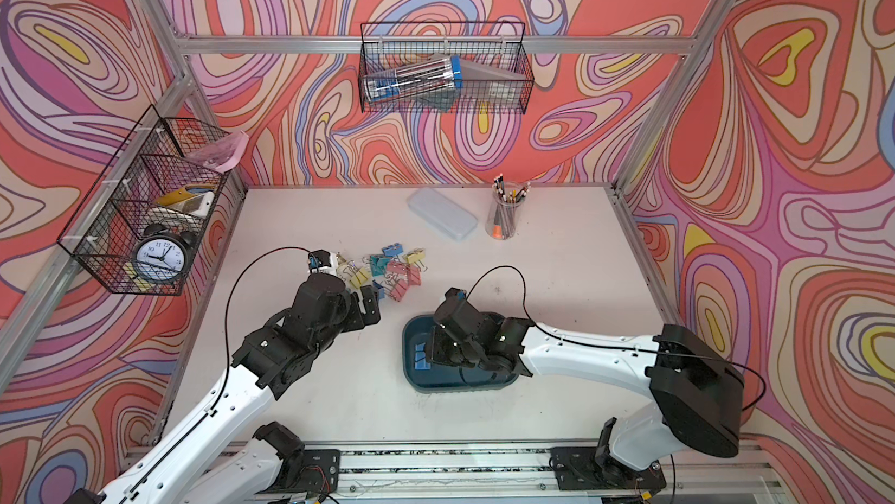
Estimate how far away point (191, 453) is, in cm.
43.3
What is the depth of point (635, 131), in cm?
112.3
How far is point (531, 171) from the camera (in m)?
1.224
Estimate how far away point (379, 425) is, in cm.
81.5
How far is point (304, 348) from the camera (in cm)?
55.6
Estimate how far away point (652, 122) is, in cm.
107.4
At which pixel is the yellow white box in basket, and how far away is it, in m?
(198, 199), 0.755 m
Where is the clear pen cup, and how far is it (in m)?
(508, 198), 0.974 m
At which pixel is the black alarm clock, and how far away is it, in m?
(160, 257), 0.687 m
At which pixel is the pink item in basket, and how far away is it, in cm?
(221, 155), 78.5 cm
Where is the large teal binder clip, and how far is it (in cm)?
(378, 265), 101.5 cm
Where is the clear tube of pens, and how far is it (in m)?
(445, 74), 0.794 m
